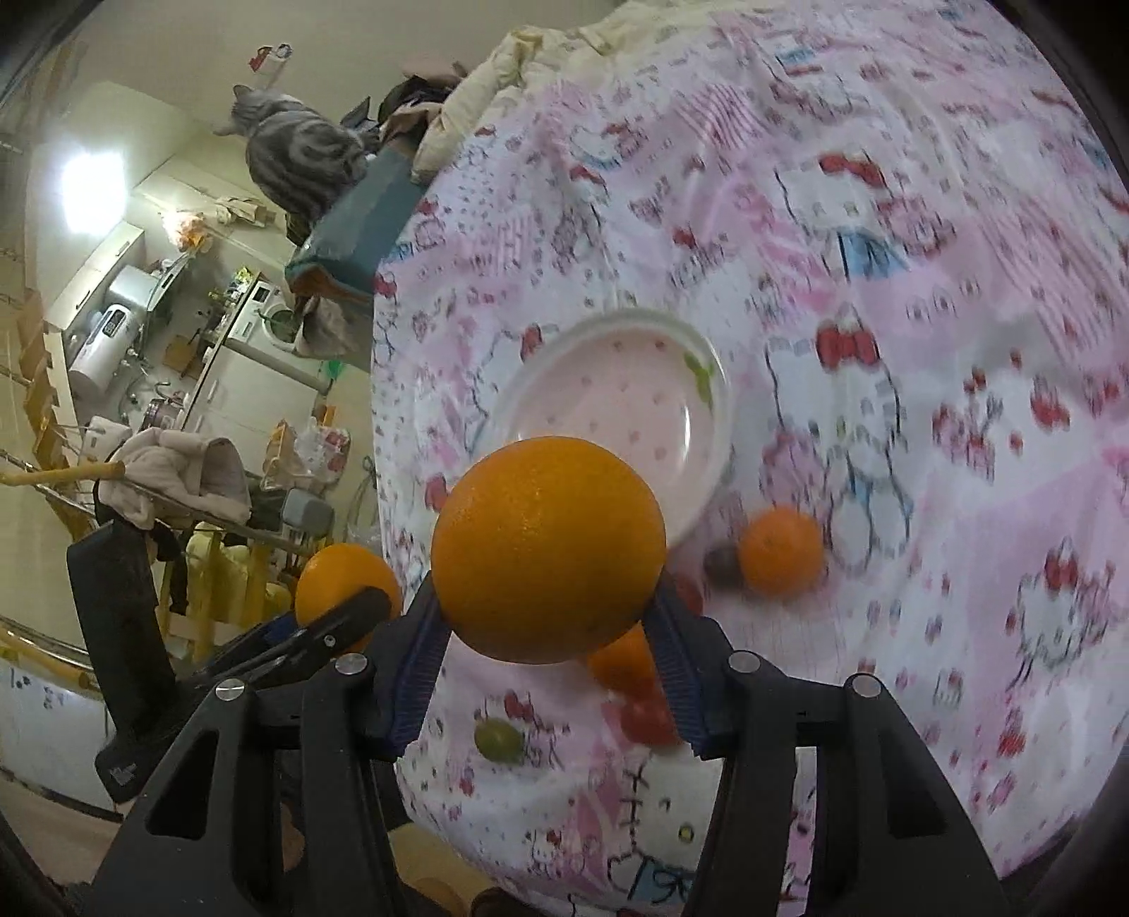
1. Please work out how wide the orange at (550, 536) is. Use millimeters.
59 millimetres
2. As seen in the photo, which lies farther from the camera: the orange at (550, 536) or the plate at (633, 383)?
The plate
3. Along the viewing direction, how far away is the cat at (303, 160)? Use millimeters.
479 millimetres
